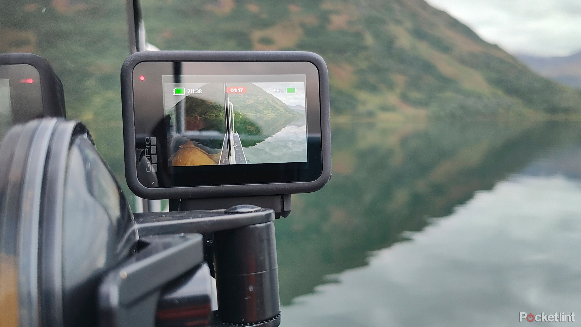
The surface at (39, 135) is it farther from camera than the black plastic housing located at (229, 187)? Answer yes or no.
no

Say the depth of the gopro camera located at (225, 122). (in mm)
I'd estimate 289 millimetres.

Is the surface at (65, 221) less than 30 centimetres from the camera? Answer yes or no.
yes

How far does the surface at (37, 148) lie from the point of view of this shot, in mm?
Estimated at 191 millimetres.

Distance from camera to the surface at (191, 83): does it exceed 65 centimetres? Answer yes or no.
no

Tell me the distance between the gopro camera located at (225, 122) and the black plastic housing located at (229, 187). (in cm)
Roughly 2.3 centimetres.

